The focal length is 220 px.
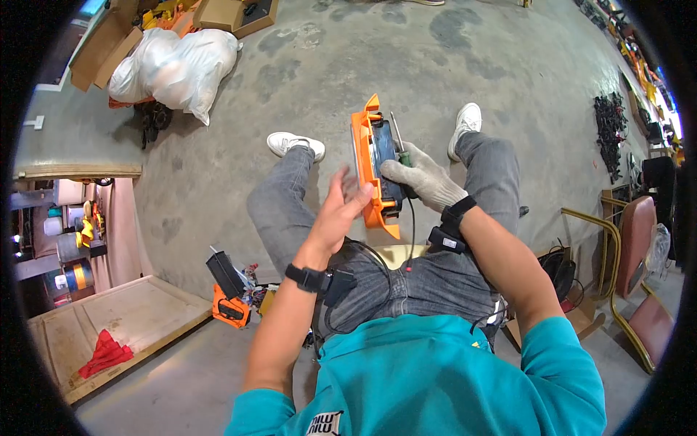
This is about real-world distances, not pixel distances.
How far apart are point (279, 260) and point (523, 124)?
919 millimetres

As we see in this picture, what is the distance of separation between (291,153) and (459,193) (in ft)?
1.693

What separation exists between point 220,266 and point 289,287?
674 millimetres

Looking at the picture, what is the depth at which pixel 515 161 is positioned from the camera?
33.3 centimetres

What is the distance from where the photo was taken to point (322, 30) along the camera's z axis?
2.320 feet

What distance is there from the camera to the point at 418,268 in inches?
15.59

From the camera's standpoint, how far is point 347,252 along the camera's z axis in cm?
44.4

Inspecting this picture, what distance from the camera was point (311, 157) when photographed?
715 mm

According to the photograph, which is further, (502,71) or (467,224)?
(502,71)

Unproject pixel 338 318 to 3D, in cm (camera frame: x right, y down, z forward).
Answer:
(-1.8, 18.1, 37.0)

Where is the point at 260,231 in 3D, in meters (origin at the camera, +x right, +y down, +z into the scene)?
(-0.182, 0.028, 0.439)

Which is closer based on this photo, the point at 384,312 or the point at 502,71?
the point at 384,312

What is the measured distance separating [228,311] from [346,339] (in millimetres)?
844

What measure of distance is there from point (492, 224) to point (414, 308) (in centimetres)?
18.3

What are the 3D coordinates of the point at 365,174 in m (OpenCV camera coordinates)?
(0.027, -0.069, 0.351)

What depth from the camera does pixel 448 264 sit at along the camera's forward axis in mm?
368

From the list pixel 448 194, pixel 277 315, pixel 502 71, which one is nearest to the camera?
pixel 277 315

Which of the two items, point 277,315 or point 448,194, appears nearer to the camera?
point 277,315

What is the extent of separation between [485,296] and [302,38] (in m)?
1.093

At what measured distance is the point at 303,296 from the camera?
0.305 meters

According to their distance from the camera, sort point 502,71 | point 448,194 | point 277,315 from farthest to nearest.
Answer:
point 502,71 > point 448,194 > point 277,315

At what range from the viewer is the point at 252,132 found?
0.840 meters

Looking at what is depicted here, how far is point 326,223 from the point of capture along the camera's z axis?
0.304 meters
